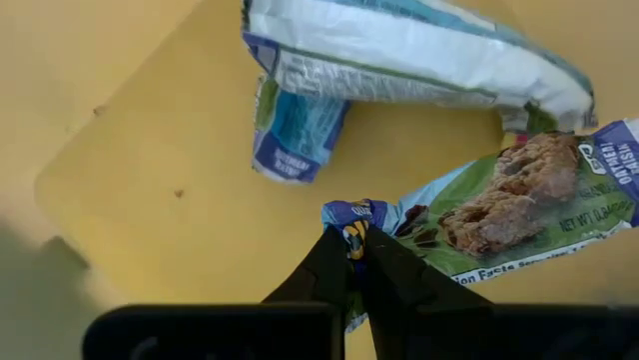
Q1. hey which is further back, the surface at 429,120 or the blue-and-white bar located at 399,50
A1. surface at 429,120

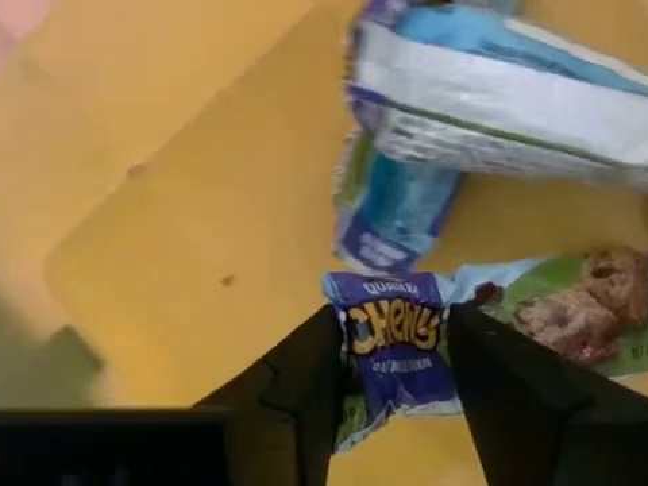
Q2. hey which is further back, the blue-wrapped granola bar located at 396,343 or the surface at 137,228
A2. surface at 137,228

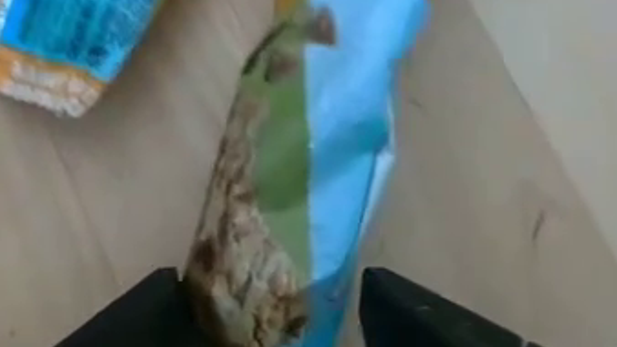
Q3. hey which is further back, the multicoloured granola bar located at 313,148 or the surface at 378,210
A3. surface at 378,210

